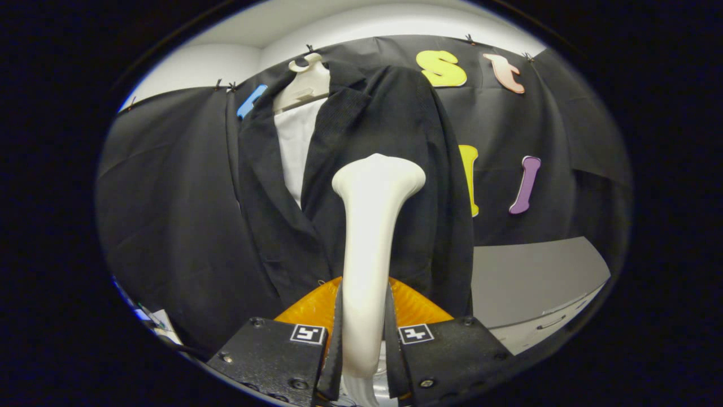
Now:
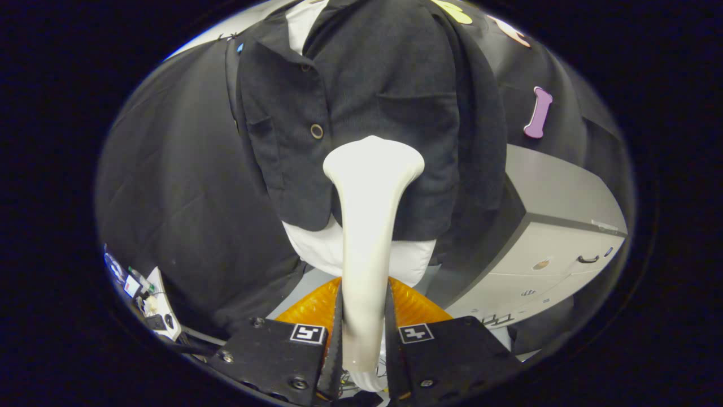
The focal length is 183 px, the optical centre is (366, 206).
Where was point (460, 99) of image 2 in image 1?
[437, 254]
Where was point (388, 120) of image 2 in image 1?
hidden
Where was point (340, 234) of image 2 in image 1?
hidden
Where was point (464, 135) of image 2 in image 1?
[437, 278]
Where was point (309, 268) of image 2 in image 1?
hidden
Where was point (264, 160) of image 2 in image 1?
[281, 286]
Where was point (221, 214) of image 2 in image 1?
[227, 285]
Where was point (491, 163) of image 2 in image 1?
[456, 296]
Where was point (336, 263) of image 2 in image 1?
hidden
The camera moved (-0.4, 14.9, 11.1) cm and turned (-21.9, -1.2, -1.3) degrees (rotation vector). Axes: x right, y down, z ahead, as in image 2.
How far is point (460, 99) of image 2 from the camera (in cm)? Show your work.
Same point in image 1: (437, 254)
Lens distortion: too large to triangulate
Depth by eye ≈ 17.5 cm
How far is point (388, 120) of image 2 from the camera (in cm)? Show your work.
Same point in image 1: hidden, so can't triangulate
Depth by eye ≈ 18.8 cm
